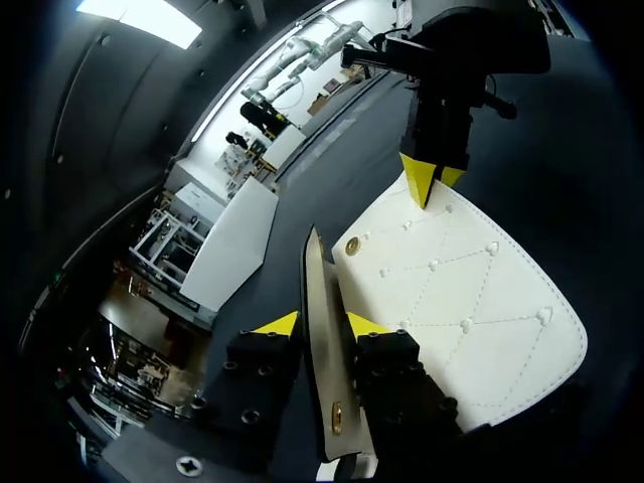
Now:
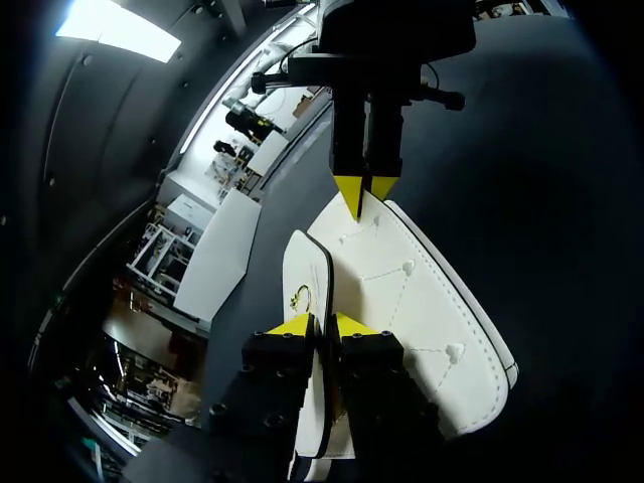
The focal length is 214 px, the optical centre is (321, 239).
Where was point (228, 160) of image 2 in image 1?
[240, 152]
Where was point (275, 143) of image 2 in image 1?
[291, 137]
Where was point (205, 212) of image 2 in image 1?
[213, 202]
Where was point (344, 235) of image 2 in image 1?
[408, 222]
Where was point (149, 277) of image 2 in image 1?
[151, 262]
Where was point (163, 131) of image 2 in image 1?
[176, 118]
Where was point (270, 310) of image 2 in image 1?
[293, 302]
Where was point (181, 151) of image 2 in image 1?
[193, 139]
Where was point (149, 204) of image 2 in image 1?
[156, 190]
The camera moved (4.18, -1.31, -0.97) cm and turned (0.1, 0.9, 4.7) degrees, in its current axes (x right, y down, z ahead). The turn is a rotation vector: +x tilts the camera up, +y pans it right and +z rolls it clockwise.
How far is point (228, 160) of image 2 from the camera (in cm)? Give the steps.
Match in image 1: (240, 152)
Lens distortion: too large to triangulate
Depth ≈ 493.9 cm
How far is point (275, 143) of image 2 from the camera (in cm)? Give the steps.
Match in image 1: (291, 137)
Lens distortion: too large to triangulate
Depth ≈ 146.1 cm
